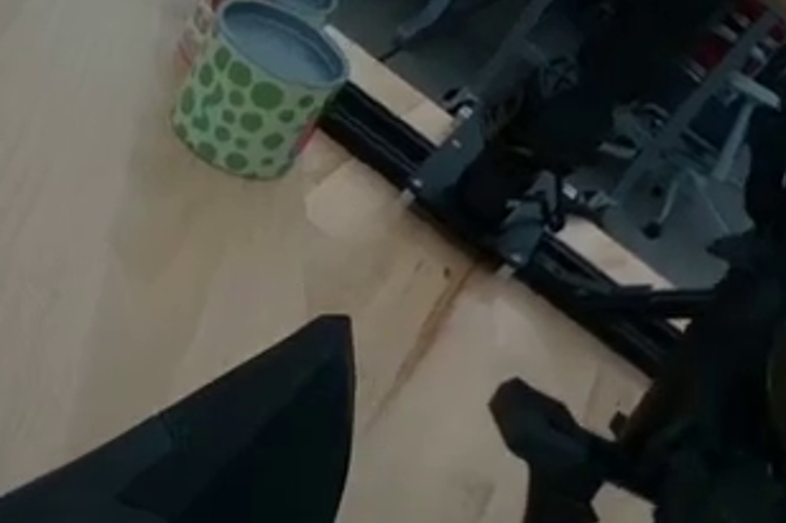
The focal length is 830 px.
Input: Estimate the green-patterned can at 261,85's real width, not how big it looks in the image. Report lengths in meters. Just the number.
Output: 0.057
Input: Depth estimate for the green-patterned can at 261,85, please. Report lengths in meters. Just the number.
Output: 0.357
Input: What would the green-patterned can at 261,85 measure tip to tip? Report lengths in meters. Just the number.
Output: 0.083
